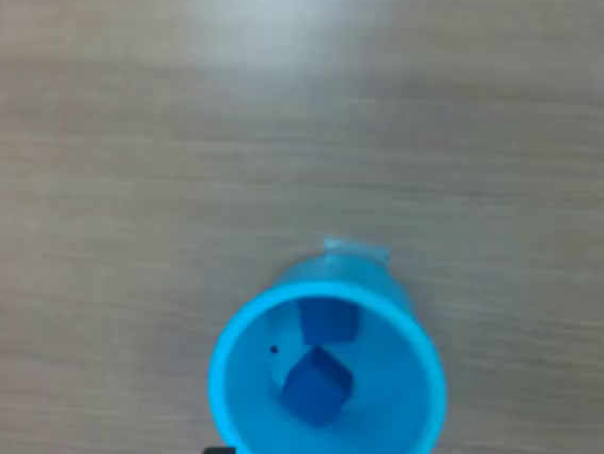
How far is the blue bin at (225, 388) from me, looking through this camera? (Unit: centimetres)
I'd estimate 28.4 cm.
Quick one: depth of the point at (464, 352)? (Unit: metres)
Depth: 0.340 m.
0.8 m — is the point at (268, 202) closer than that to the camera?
yep
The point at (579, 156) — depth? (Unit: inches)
It's 12.2 in away.
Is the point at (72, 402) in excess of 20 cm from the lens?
yep
